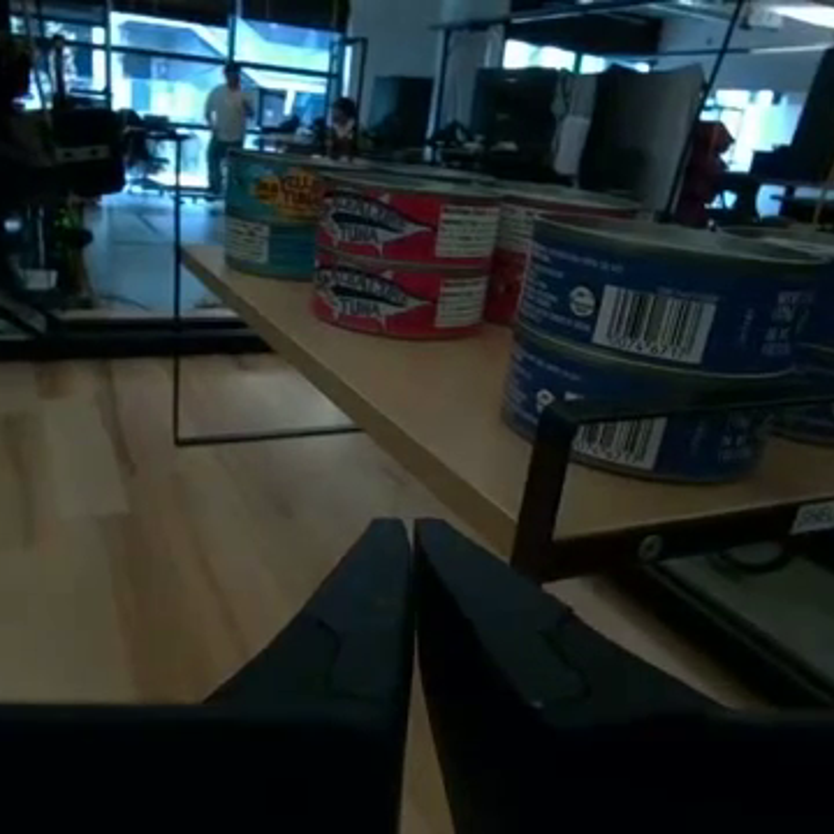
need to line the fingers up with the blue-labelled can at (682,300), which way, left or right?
right
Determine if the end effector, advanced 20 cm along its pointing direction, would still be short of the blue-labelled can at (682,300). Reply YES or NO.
NO
